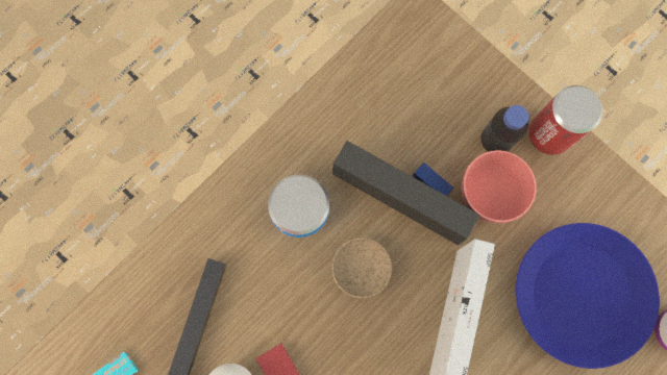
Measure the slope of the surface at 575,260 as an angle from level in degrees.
0°
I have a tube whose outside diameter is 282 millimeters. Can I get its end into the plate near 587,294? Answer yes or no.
no
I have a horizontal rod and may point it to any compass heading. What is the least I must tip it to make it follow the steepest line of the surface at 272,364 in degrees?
0°
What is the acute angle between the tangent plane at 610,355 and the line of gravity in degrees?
57°
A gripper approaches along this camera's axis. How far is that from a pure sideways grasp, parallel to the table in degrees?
78°
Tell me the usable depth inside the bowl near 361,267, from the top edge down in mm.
19 millimeters
